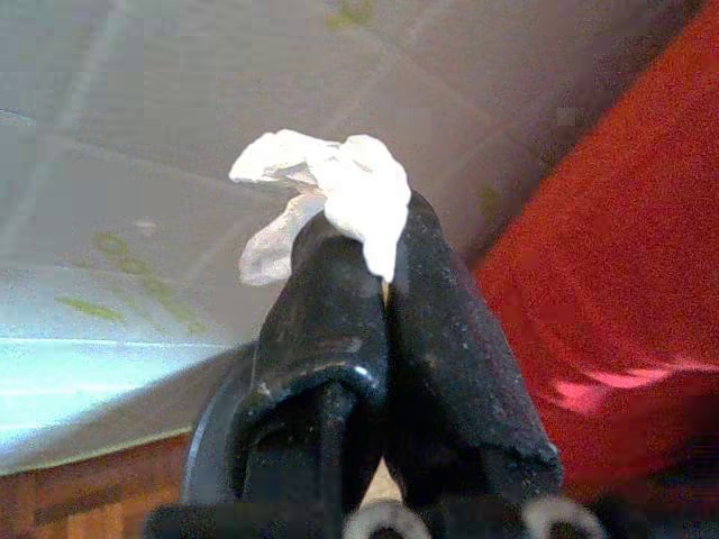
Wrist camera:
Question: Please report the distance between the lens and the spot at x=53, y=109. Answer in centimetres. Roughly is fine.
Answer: Around 18 centimetres.

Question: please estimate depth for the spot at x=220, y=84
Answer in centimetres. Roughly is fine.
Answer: About 19 centimetres.

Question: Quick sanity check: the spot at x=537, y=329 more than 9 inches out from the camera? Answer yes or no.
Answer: Yes

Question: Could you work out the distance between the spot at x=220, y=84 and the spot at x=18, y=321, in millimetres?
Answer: 238 millimetres

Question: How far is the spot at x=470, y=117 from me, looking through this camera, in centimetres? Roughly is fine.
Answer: The spot at x=470, y=117 sits about 25 centimetres away.

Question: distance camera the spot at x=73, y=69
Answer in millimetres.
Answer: Somewhere near 165 millimetres.

